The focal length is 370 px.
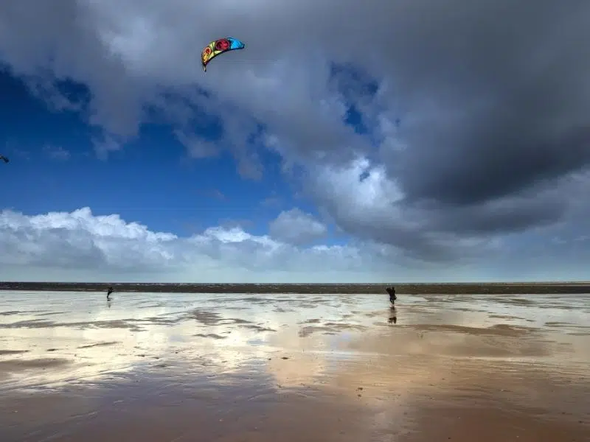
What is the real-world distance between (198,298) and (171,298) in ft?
13.5

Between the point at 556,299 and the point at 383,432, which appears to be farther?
the point at 556,299

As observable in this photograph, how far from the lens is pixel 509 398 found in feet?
31.0

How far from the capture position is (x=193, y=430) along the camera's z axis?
25.0 ft

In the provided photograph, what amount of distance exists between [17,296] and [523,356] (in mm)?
76508

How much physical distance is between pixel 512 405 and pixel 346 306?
3432 cm

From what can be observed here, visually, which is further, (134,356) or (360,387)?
(134,356)

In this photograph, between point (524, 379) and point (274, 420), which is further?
point (524, 379)

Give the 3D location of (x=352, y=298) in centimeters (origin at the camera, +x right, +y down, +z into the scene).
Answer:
(916, 1231, 5866)

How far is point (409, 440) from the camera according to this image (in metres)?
7.12

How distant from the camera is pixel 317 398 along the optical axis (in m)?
9.57

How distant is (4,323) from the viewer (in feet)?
83.8

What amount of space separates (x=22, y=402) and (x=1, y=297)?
65.7m

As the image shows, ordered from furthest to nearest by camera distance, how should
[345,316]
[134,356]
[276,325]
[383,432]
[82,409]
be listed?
[345,316]
[276,325]
[134,356]
[82,409]
[383,432]

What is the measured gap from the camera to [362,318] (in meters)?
28.6

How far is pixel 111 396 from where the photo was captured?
974 cm

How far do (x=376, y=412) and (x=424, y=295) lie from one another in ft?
216

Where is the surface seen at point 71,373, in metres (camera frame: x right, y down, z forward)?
(-7.32, 4.98, 12.12)

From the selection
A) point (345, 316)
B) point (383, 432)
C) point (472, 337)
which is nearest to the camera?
point (383, 432)

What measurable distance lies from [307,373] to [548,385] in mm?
7004

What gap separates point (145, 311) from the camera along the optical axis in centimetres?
3478

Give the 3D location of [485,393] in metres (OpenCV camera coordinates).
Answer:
(5.09, 4.62, 9.90)

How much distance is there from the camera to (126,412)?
28.4 feet
